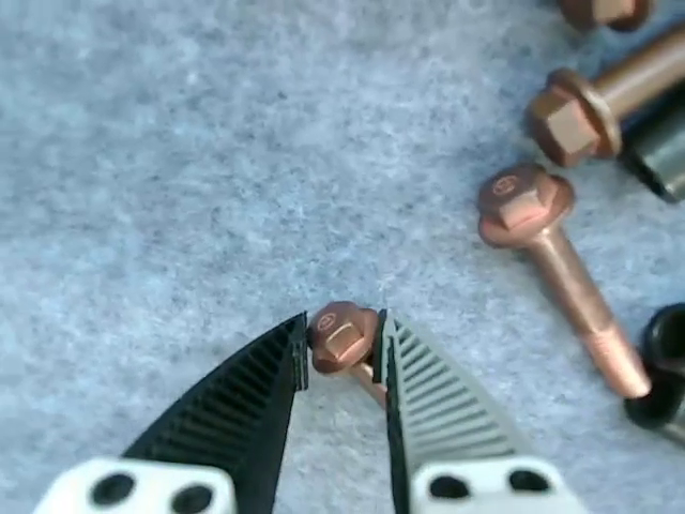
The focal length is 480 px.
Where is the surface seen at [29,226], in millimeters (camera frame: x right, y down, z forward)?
(-76, -7, 118)

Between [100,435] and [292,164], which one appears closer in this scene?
[292,164]

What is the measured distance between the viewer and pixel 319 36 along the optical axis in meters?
0.096

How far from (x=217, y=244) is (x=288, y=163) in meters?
0.028

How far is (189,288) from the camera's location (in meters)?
0.125

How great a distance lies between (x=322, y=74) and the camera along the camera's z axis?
0.327 feet

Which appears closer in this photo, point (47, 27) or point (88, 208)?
point (47, 27)

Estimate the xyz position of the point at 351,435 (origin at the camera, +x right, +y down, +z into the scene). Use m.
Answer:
(0.003, 0.054, 0.146)

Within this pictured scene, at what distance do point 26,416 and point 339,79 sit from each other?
0.445 feet

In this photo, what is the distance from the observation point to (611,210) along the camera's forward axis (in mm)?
111

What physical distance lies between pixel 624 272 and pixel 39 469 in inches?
7.22

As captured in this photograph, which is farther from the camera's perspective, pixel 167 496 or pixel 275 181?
pixel 275 181

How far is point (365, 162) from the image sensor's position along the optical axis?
10.8 cm

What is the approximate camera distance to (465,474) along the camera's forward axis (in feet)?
0.244

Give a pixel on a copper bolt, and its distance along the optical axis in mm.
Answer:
(344, 336), 111 mm

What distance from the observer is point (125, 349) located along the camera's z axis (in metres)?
0.135

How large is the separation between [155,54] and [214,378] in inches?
2.63

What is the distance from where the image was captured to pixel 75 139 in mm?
107
